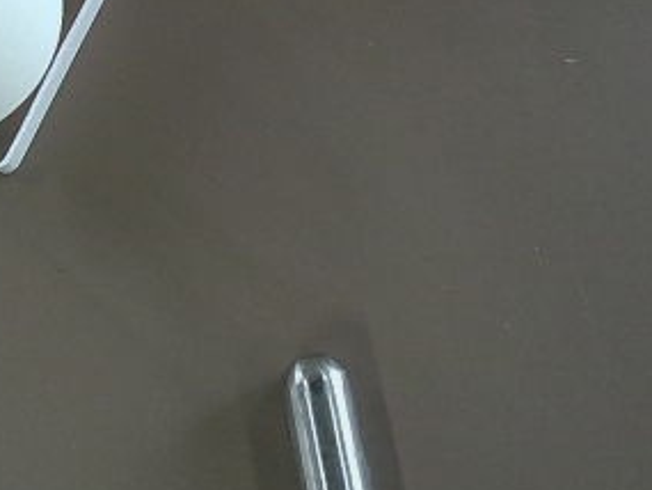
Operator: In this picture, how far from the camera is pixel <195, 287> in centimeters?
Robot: 37.4 centimeters.
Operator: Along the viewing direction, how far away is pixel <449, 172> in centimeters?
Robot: 37.7 centimeters.
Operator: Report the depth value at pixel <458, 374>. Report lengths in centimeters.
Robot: 37.4 centimeters.
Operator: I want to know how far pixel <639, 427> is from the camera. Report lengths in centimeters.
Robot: 37.4 centimeters.
